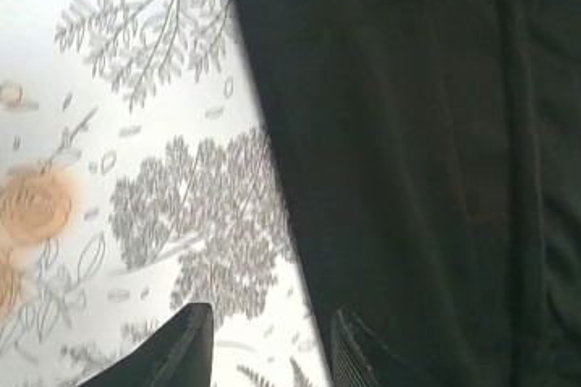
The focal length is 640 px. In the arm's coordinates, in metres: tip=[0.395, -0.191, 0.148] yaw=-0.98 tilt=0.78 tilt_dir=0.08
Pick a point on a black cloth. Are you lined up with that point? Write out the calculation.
Black cloth: pixel (444, 4)
Spot straight below the gripper: (132, 225)
Error right in the picture ≈ 0.149 m
Error up in the picture ≈ 0.097 m
Picture right, in the arm's axes = (cos(yaw), sin(yaw)) = (cos(-0.98), sin(-0.98)) = (0.557, -0.830)
Picture up, in the arm's axes = (-sin(yaw), cos(yaw)) = (0.830, 0.557)
Move = error right · picture right + error up · picture up = 0.149 · (0.557, -0.830) + 0.097 · (0.830, 0.557) = (0.164, -0.070) m
Goal = tip + move = (0.395, -0.191) + (0.164, -0.070) = (0.559, -0.261) m
Length of the move = √(0.164² + (-0.070)²) = 0.178 m
Lined up (within 0.02 m)? 0.178 ≥ 0.02, so no
